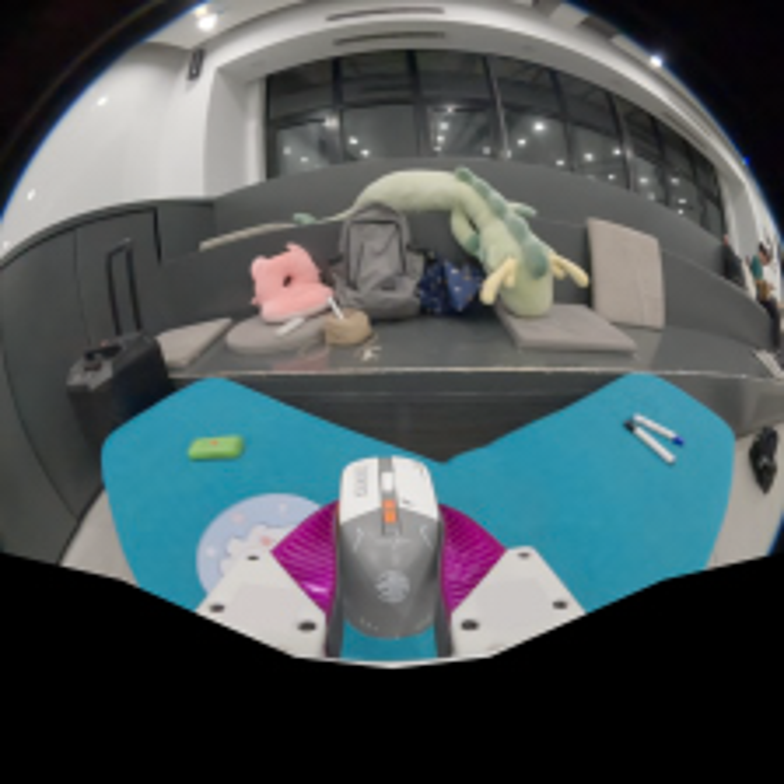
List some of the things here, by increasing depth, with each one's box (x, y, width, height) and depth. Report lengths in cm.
- light blue round mat: [196, 494, 122, 98]; 35.3 cm
- green eraser: [189, 434, 56, 24]; 47.9 cm
- gray cushion: [497, 301, 140, 53]; 88.5 cm
- green dragon plush toy: [326, 168, 262, 147]; 90.0 cm
- gray cushion: [158, 318, 73, 50]; 96.6 cm
- gray cushion: [588, 217, 77, 112]; 99.6 cm
- gray cushion: [228, 315, 98, 39]; 100.6 cm
- gray backpack: [332, 203, 92, 115]; 102.5 cm
- dark blue bag: [420, 256, 63, 59]; 105.1 cm
- pink plush pillow: [252, 245, 80, 77]; 117.2 cm

